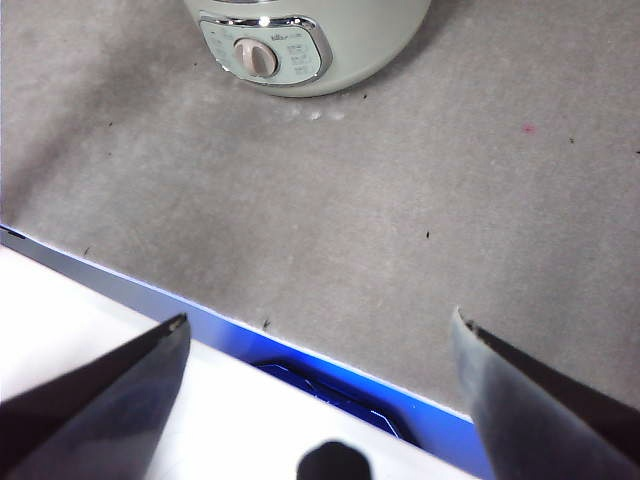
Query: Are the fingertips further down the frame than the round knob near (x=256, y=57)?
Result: Yes.
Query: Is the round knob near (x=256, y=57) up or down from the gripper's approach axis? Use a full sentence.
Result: To aim directly at the round knob near (x=256, y=57), the end effector must shift, in its own frame, up.
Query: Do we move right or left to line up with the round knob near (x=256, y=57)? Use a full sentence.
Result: Relative to my fingers, the round knob near (x=256, y=57) is on my left.
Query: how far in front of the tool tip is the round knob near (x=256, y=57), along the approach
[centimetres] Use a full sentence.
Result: The along-axis distance from the fingertips to the round knob near (x=256, y=57) works out to 31.1 centimetres.
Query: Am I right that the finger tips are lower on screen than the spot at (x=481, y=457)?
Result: No.
